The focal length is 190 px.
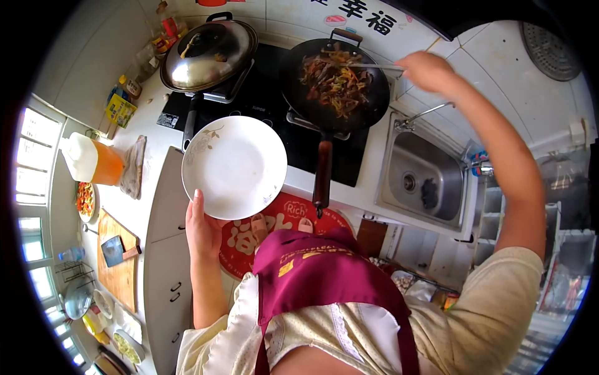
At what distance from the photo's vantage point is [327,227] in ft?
4.501

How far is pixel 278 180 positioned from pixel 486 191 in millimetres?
979

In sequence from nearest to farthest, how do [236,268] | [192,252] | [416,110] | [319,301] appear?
[319,301] → [192,252] → [416,110] → [236,268]

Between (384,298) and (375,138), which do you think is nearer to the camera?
(384,298)

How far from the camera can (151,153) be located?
1.672 feet

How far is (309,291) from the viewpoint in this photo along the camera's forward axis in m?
0.243

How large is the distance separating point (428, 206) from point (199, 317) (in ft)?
3.304

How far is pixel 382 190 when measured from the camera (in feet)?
2.051

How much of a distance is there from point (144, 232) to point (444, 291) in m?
1.278

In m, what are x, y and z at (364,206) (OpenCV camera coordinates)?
(0.175, 0.066, 0.607)

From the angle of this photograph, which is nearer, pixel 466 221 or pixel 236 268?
pixel 466 221

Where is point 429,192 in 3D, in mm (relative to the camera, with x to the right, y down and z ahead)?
(581, 32, 818)

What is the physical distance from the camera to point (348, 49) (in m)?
0.499

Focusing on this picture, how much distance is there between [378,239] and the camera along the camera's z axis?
56.15 inches

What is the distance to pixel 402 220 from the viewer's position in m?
0.651

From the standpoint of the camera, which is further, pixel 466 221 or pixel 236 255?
pixel 236 255

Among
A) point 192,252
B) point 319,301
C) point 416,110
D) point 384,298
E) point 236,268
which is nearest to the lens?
point 384,298

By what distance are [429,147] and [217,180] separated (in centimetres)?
86.1

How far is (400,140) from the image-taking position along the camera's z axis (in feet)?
2.643

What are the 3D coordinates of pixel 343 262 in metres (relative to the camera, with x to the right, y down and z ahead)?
(0.050, 0.118, 0.277)

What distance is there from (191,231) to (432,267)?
49.21 inches

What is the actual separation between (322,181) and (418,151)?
2.127 feet

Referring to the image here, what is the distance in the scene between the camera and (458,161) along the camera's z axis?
709 millimetres
